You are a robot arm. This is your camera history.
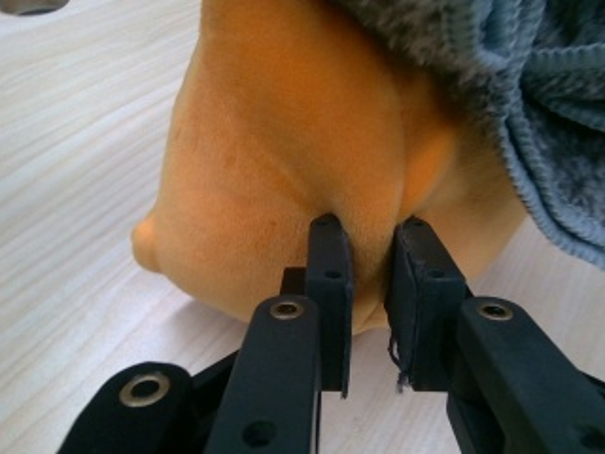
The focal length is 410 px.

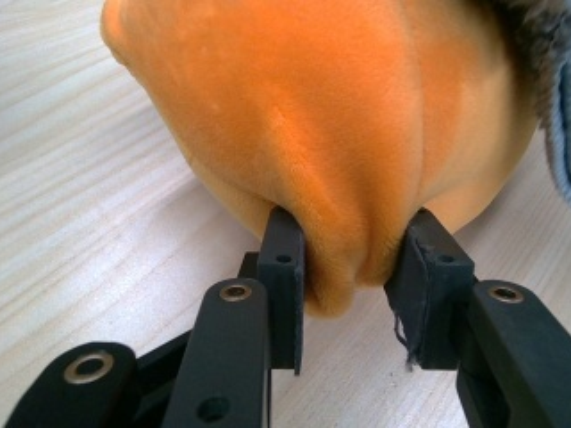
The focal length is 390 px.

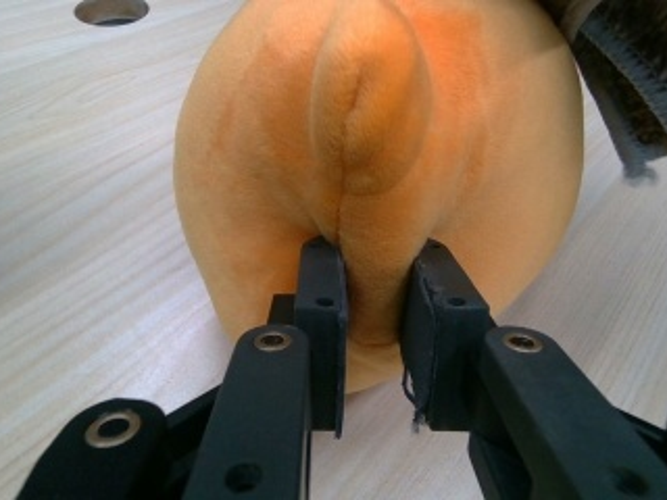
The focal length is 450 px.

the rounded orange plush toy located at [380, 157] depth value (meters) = 0.08
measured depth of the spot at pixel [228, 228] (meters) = 0.10
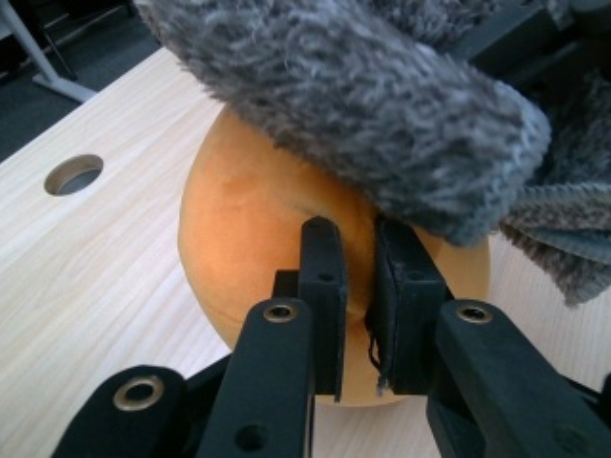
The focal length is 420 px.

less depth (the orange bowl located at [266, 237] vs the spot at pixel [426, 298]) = spot at pixel [426, 298]
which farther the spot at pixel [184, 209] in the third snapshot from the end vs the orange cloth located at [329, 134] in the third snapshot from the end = spot at pixel [184, 209] in the third snapshot from the end
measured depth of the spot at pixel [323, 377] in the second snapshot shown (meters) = 0.13
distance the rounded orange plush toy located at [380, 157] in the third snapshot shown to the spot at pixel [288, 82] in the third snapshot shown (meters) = 0.02
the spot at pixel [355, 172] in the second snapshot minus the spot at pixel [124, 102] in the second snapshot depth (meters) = -0.11
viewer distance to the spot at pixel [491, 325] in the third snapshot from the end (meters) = 0.06
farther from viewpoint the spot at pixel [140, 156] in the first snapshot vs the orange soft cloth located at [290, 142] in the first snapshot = spot at pixel [140, 156] in the first snapshot
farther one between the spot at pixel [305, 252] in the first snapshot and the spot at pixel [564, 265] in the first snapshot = spot at pixel [564, 265] in the first snapshot
